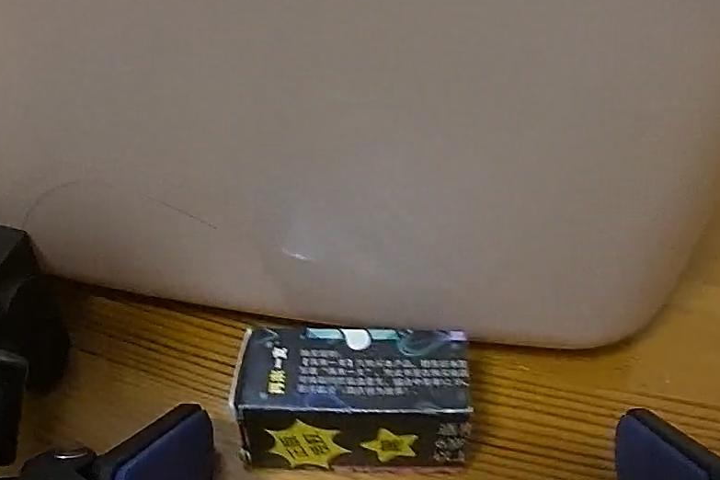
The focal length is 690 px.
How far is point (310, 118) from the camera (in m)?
0.12
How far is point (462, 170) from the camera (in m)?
0.13
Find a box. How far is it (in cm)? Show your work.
Position in the image: (328, 398)
Edges: (231, 395), (470, 402)
Span in pixels = √((470 - 231)² + (402 - 395)²) = 239 px
Actual span ≈ 5.0 cm
Depth = focal length · actual span / span in pixels = 690 · 5.0 / 239 = 14.4 cm
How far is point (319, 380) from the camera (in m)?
0.14
